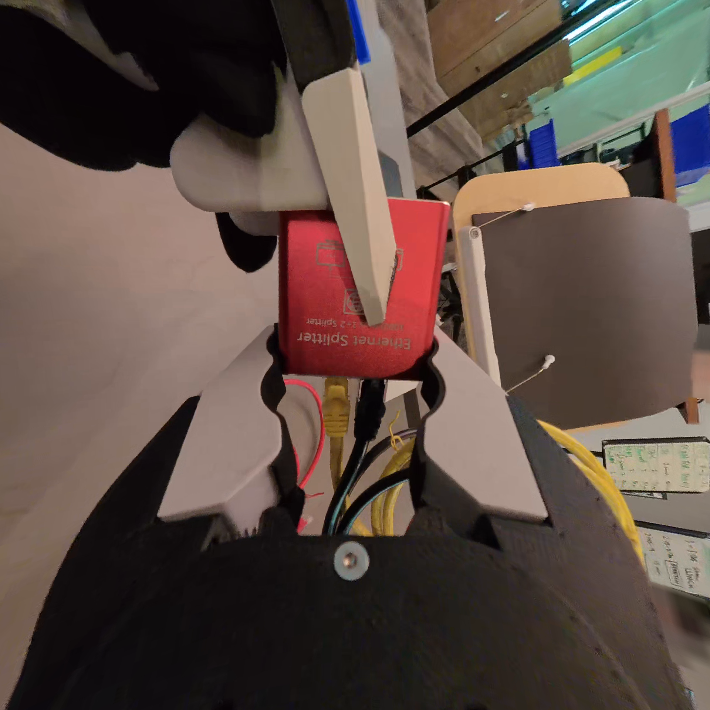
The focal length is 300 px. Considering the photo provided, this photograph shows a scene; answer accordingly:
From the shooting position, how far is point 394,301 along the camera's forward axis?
4.09 inches

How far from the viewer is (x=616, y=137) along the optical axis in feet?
11.33

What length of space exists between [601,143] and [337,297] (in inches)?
203.27

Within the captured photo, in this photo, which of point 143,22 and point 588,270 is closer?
point 143,22

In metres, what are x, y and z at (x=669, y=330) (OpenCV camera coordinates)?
(0.438, -0.035, 0.415)

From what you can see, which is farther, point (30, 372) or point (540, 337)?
point (540, 337)

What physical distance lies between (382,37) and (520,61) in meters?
1.20

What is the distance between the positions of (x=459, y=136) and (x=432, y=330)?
390.5 centimetres

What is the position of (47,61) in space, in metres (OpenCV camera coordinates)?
(-0.079, -0.075, 0.077)

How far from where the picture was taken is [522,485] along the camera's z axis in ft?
0.21

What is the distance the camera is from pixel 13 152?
0.20m

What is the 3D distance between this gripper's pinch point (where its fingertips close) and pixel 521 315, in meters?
0.30

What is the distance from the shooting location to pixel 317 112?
0.07 m

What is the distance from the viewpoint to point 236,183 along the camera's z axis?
0.09 meters

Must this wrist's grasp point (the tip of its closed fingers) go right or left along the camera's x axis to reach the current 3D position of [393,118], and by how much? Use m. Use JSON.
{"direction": "right", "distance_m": 0.078}

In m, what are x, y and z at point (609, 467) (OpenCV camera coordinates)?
(1.067, 0.471, 1.250)

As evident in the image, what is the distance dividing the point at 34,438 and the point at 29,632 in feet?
0.38

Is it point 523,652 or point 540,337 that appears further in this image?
point 540,337

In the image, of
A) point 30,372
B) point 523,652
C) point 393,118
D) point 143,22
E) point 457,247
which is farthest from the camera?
point 393,118

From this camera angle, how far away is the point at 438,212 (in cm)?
9.9

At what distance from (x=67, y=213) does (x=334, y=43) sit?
0.824 feet

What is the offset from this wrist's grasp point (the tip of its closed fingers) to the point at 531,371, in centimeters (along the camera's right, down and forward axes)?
(22.2, 3.6, 22.3)

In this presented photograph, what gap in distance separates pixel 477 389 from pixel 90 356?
261 mm

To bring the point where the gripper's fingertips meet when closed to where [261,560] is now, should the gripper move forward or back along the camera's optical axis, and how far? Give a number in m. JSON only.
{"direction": "back", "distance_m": 0.103}

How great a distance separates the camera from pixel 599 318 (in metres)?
0.39

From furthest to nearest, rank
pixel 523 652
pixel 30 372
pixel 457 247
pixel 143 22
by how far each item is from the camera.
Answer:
pixel 457 247 > pixel 30 372 > pixel 143 22 > pixel 523 652

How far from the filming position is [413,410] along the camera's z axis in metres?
0.55
